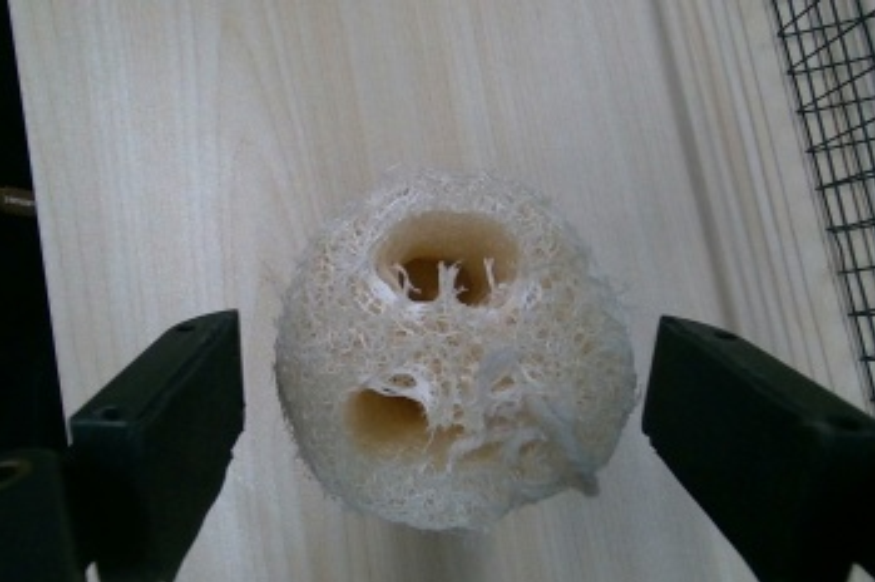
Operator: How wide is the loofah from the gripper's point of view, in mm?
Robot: 59
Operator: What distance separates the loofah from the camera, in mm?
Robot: 90
